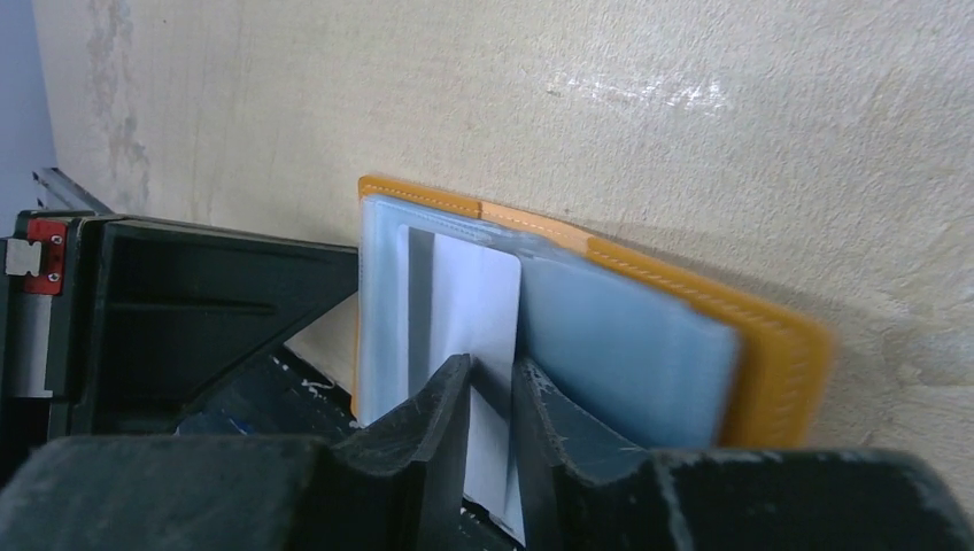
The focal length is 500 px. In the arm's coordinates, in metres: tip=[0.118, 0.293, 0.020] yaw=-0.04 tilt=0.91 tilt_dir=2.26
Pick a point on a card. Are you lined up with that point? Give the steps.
Card: pixel (477, 299)
Spot straight below the gripper: (489, 370)
Gap right in the image ≈ -0.003 m
Gap up in the image ≈ 0.021 m
Image right, in the arm's axes = (cos(yaw), sin(yaw)) = (cos(-0.04), sin(-0.04)) = (0.999, -0.040)
Image up, in the arm's axes = (-sin(yaw), cos(yaw)) = (0.040, 0.999)
Move = gap right * image right + gap up * image up = -0.003 * (0.999, -0.040) + 0.021 * (0.040, 0.999) = (-0.002, 0.021) m
Goal = tip + move = (0.118, 0.293) + (-0.002, 0.021) = (0.116, 0.314) m
Length of the move = sqrt((-0.002)^2 + 0.021^2) = 0.021 m
Lined up (within 0.02 m)? 0.021 >= 0.02, so no
